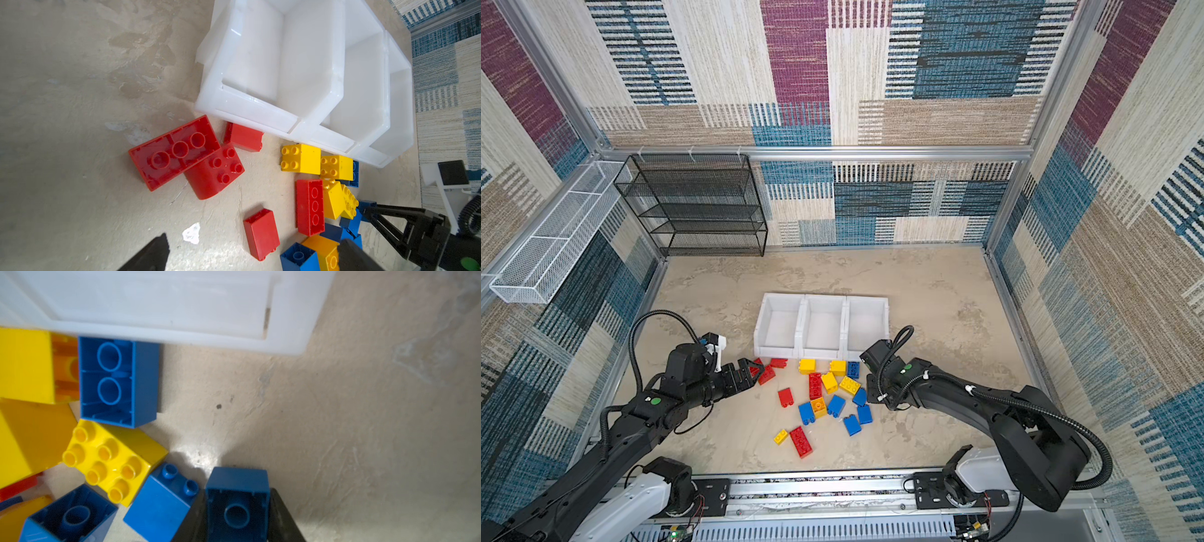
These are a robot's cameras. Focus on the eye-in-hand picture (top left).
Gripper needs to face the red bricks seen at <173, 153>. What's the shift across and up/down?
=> 0.063 m to the left, 0.019 m up
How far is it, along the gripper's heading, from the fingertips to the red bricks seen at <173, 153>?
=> 0.062 m
